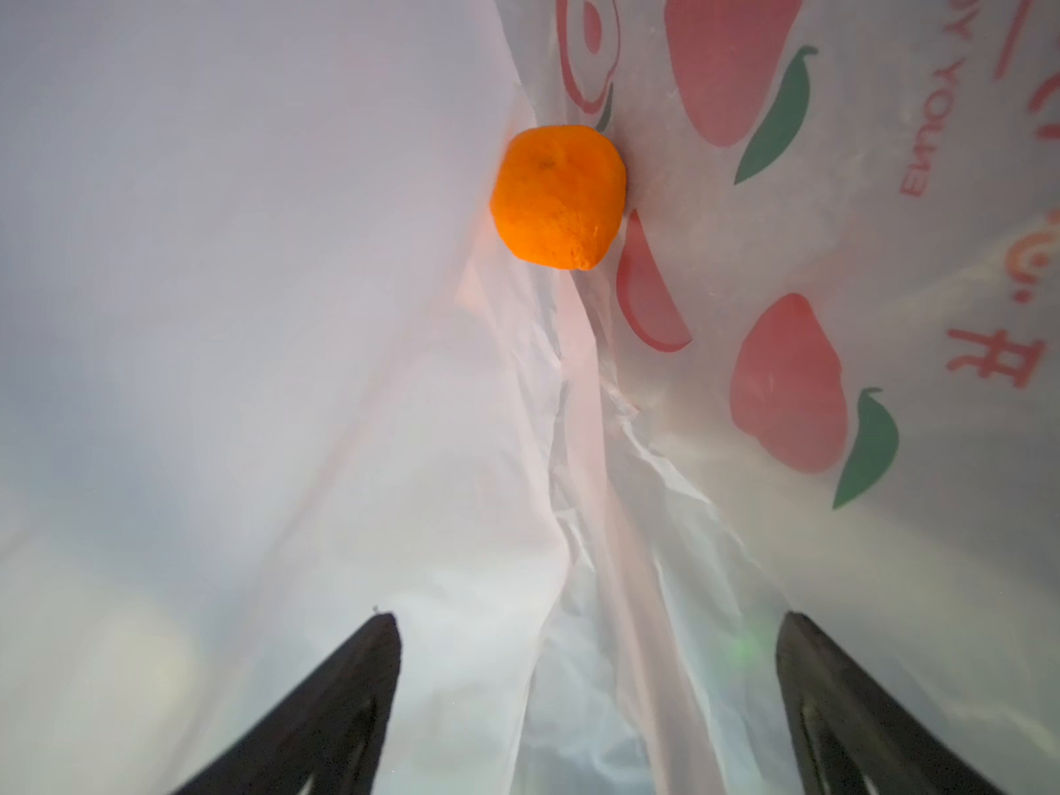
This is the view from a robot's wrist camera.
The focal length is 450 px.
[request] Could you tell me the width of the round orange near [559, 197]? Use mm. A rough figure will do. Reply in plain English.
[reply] 53 millimetres or so.
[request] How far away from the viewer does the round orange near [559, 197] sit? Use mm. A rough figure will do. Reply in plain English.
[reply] Approximately 171 millimetres.
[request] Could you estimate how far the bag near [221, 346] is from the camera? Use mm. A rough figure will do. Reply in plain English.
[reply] The bag near [221, 346] sits about 366 millimetres away.
